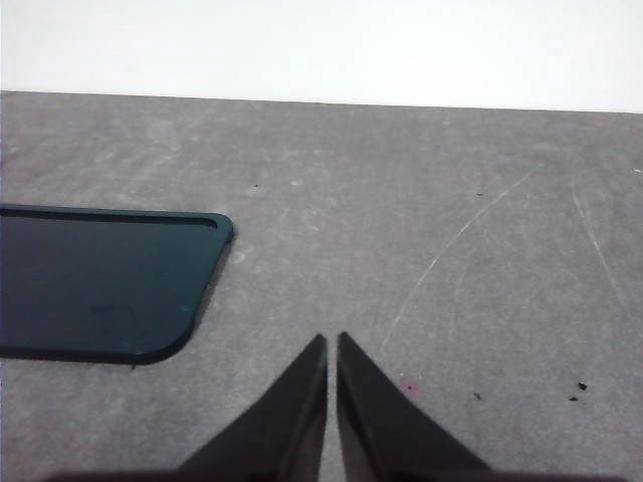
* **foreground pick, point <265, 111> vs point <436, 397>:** Point <436, 397>.
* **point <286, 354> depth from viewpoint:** 27.2 cm.
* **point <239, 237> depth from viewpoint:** 37.6 cm.
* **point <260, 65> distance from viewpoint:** 65.5 cm.
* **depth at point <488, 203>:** 43.8 cm.
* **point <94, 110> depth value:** 63.1 cm.
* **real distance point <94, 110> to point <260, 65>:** 23.8 cm.
